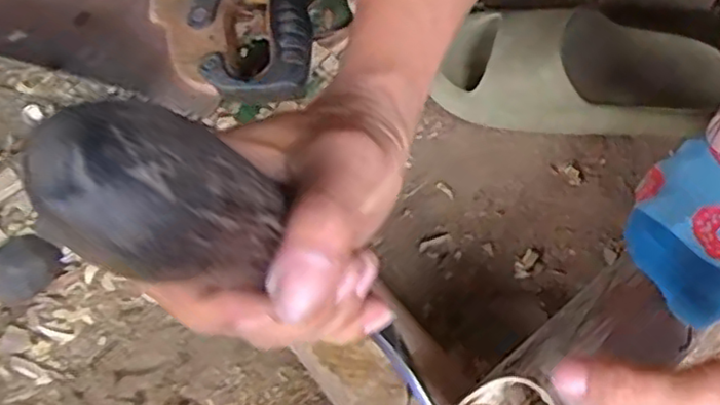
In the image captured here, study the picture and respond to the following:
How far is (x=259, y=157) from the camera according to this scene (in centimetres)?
23.9

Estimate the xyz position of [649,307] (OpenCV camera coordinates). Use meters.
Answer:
(0.155, 0.057, 0.342)

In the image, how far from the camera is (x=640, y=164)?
478 millimetres

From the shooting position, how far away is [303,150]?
231mm

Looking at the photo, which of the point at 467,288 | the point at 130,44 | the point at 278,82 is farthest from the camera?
the point at 130,44

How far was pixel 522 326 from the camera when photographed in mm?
438

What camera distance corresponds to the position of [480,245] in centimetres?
47.1

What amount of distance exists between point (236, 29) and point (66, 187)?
459 mm

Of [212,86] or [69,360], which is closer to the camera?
[69,360]

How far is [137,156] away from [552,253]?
35.1 cm

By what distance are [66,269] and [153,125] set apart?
1.220 feet

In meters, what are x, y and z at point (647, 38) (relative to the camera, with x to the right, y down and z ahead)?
(0.228, -0.130, 0.494)

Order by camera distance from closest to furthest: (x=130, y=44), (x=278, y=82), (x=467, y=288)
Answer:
(x=467, y=288) → (x=278, y=82) → (x=130, y=44)

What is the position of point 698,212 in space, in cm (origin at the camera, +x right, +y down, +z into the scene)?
(18.6, 0.6, 34.2)

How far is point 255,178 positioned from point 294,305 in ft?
0.127

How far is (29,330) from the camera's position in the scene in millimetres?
489

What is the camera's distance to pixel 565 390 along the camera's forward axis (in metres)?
0.280

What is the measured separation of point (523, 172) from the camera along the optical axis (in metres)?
0.493

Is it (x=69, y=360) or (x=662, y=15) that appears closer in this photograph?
(x=69, y=360)

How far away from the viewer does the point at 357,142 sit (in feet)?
0.755

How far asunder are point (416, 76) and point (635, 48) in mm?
293

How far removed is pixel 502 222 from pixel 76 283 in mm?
290
